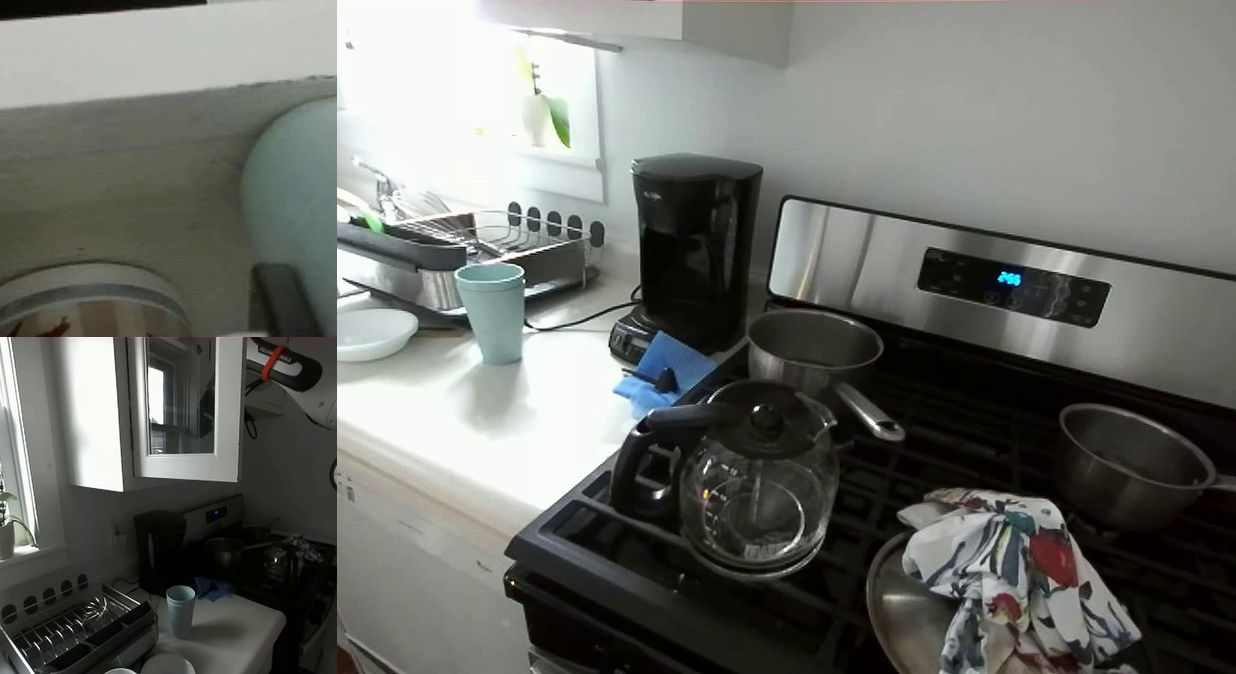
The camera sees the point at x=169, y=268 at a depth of 300 millimetres.
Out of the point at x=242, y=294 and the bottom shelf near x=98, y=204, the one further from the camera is the point at x=242, y=294.
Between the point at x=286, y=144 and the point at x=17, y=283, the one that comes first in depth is the point at x=286, y=144.
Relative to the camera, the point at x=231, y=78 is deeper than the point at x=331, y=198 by 65 millimetres.
